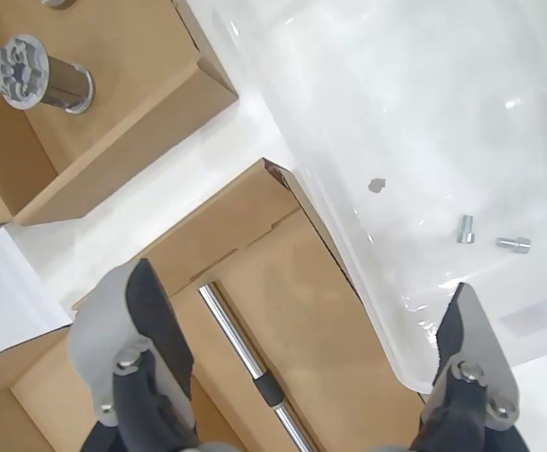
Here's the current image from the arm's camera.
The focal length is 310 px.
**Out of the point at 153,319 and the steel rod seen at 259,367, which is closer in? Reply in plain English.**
Looks like the point at 153,319.

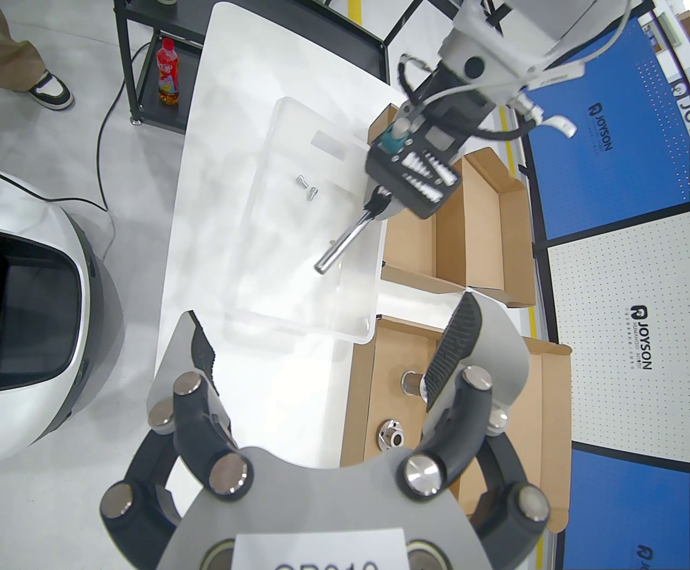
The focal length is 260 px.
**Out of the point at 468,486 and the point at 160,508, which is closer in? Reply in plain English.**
Looks like the point at 160,508.

